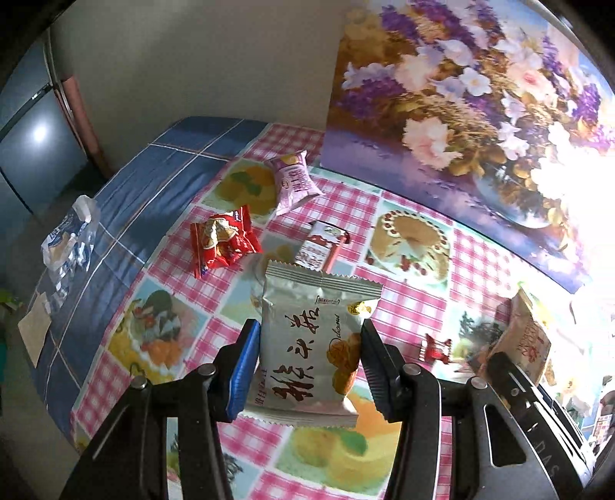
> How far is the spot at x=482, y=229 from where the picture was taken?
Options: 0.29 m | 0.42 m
0.29 m
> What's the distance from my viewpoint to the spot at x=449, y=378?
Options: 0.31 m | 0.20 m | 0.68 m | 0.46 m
0.20 m
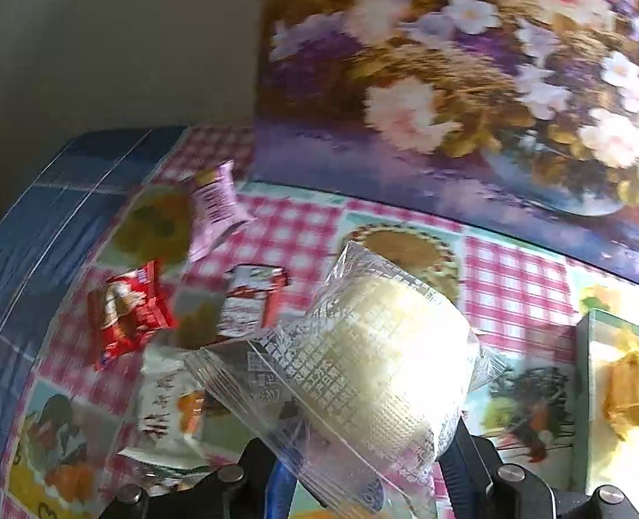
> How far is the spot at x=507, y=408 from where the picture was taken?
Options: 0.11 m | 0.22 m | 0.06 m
0.22 m
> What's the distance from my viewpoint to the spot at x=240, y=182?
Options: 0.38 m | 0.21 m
0.38 m
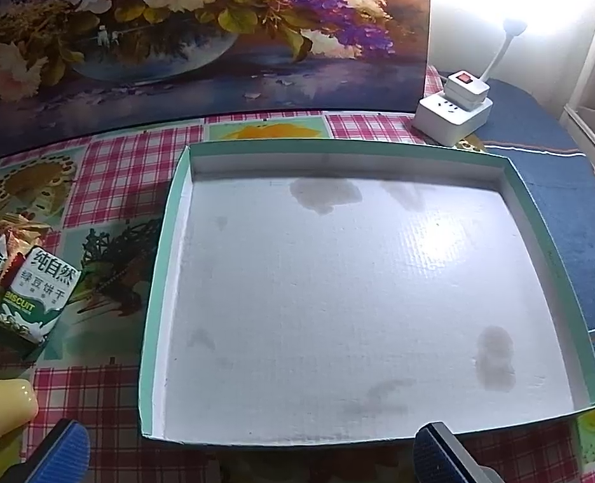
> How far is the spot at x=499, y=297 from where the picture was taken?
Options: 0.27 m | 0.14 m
0.27 m
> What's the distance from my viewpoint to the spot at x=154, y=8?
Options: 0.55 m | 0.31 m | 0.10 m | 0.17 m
0.31 m
